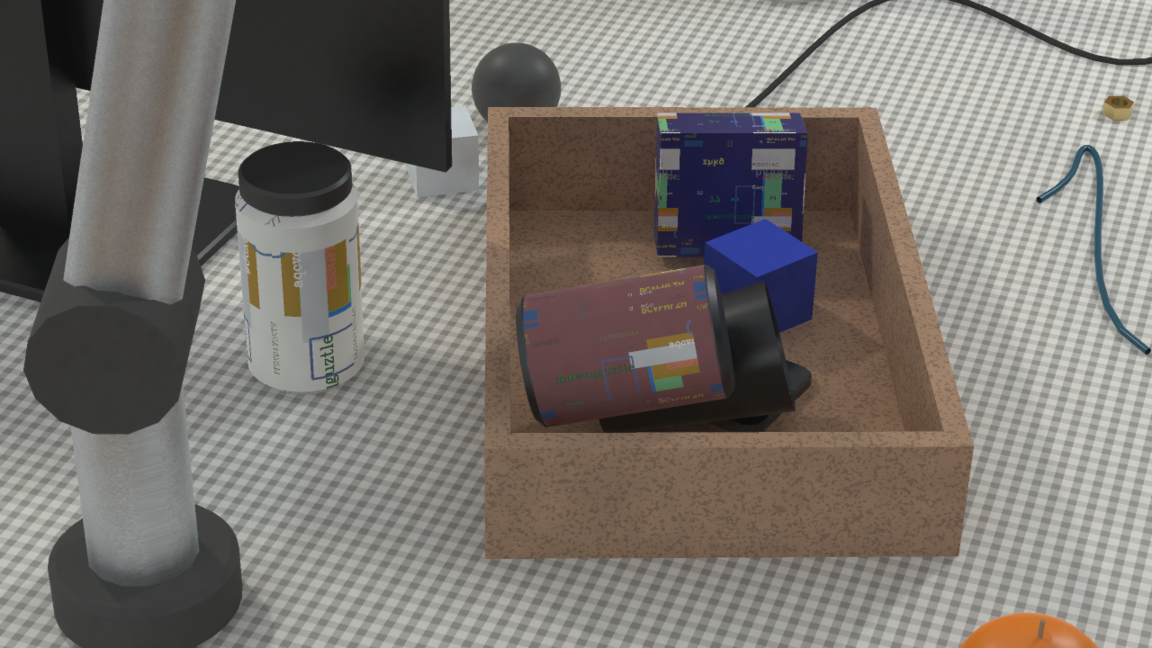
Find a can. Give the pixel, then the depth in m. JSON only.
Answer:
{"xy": [625, 346], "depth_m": 1.225}

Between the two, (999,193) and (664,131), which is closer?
(664,131)

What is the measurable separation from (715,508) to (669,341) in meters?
0.10

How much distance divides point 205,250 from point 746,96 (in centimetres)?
44.1

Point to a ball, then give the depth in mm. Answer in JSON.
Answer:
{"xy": [516, 79], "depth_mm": 1609}

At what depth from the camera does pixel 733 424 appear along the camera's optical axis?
1342mm

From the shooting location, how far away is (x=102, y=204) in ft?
3.45

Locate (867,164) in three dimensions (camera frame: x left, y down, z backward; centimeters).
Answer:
(-18.9, -10.4, -148.8)

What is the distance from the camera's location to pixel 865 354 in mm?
1417

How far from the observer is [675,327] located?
1.22 meters

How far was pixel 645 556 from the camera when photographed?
1253 mm

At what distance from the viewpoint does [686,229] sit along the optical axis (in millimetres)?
1490

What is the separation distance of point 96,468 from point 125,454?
0.02 meters

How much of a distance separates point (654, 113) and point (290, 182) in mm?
308

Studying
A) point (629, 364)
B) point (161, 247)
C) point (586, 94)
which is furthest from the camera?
point (586, 94)

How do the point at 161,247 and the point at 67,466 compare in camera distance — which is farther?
the point at 67,466

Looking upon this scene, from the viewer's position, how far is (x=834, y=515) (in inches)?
48.86

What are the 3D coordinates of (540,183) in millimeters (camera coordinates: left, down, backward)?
(24, -95, -1544)

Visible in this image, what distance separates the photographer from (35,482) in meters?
1.30
